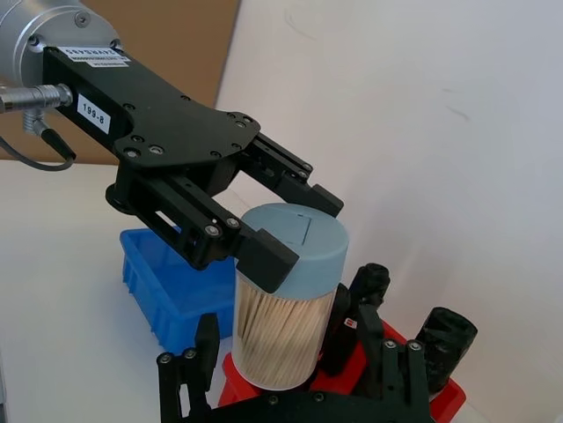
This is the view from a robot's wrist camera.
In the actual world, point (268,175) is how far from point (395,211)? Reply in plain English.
Roughly 16.4 inches in a straight line.
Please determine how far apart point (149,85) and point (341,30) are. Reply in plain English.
It's about 21.0 inches.
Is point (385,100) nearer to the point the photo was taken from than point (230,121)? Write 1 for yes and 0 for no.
0
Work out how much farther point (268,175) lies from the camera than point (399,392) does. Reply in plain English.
Roughly 2.5 inches.
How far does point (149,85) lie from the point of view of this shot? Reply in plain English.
Somewhere near 6.8 inches.
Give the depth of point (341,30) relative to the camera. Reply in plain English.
The depth is 23.9 inches.
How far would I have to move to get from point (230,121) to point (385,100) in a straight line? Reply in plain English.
Just about 17.4 inches.
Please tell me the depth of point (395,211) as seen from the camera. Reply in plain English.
21.9 inches.
